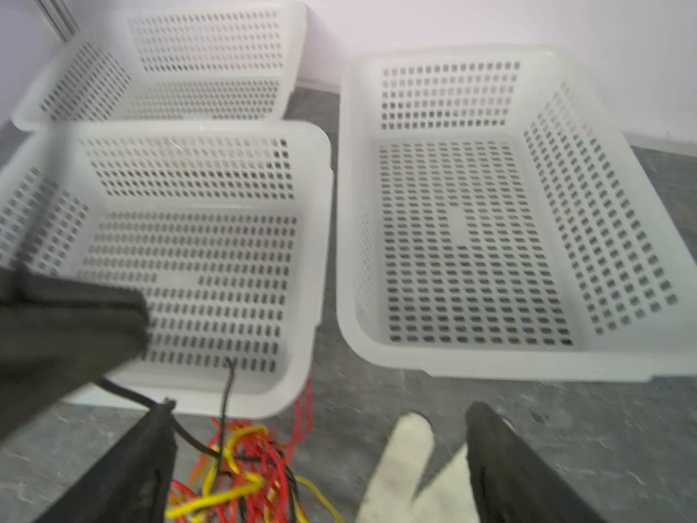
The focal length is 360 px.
What distance lies between the white cotton glove seen at x=434, y=522 and the tips of the gripper? ~27.0 centimetres
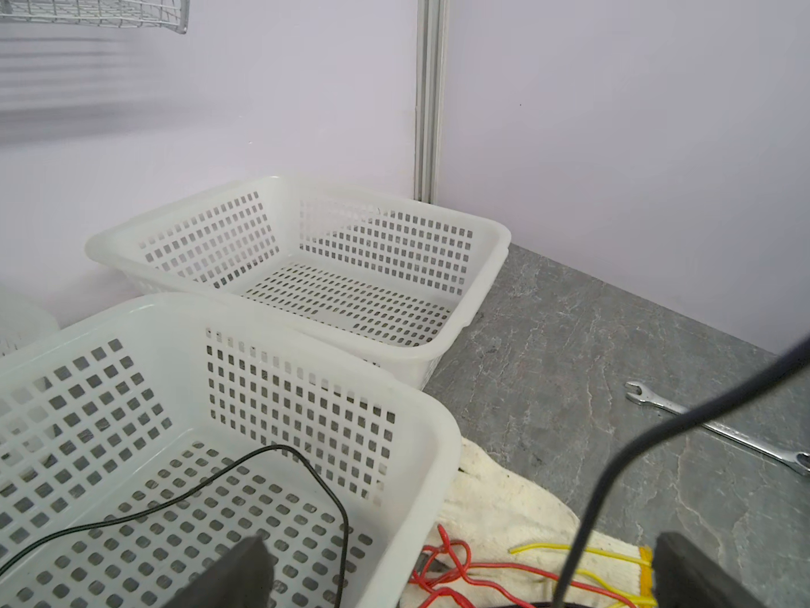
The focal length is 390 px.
What distance lies between the wrench seen at x=800, y=463 and the tips of the gripper? ~43.3 centimetres
